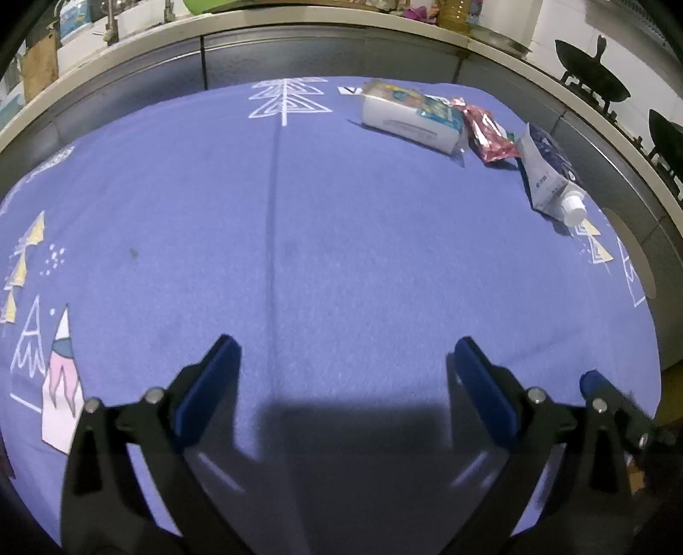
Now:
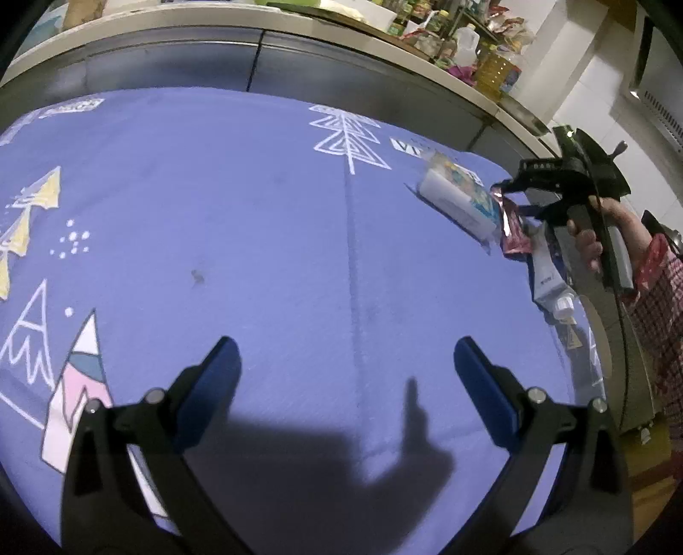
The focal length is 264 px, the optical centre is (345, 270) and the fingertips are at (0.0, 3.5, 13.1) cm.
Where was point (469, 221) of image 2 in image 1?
[425, 135]
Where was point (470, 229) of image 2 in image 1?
[431, 144]
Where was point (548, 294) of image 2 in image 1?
[549, 198]
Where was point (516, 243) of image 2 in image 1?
[497, 150]
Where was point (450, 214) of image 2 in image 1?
[403, 135]
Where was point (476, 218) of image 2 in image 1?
[431, 129]
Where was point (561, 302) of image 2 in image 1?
[567, 204]
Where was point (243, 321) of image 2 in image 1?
[165, 281]
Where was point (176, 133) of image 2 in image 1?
[126, 150]
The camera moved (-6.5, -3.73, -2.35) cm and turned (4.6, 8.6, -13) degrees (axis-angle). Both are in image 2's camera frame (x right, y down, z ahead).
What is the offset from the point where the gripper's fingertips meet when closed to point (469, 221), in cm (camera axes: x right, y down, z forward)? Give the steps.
Match in image 1: (425, 135)
Lens distortion: large, but it has little effect on this depth
Without the rotation = (425, 135) rotated by (-4.6, -8.6, 13) degrees = (405, 181)
Disparity in x = 405 − 469 = -64 px
Pixels from centre = 405 − 345 = 60 px
Depth = (focal length × move right − pixels from centre × move ahead) / disparity = (264 × (-6.5) − 60 × (-2.35)) / (-64) = (-1716 − (-141)) / (-64) = -1575 / (-64) = 24.6 cm
Right of the camera ≈ 12.6 cm
Down from the camera ≈ -5.0 cm
Offset = (right, down, depth) − fingertips = (12.6, -5.0, 24.6) − (0.0, 3.5, 13.1) = (12.6, -8.5, 11.5) cm
Between the fingers? no
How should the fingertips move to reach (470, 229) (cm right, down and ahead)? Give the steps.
Match in image 1: (431, 144)
Lens distortion: large, but it has little effect on this depth
Without the rotation = (431, 144) rotated by (-4.6, -8.6, 13) degrees = (409, 190)
Disparity in x = 409 − 470 = -61 px
Pixels from centre = 409 − 345 = 64 px
Depth = (focal length × move right − pixels from centre × move ahead) / disparity = (264 × (-6.5) − 64 × (-2.35)) / (-61) = (-1716 − (-150.4)) / (-61) = -1565.6 / (-61) = 25.7 cm
Right of the camera ≈ 13.3 cm
Down from the camera ≈ -4.4 cm
Offset = (right, down, depth) − fingertips = (13.3, -4.4, 25.7) − (0.0, 3.5, 13.1) = (13.3, -7.9, 12.6) cm
Between the fingers? no
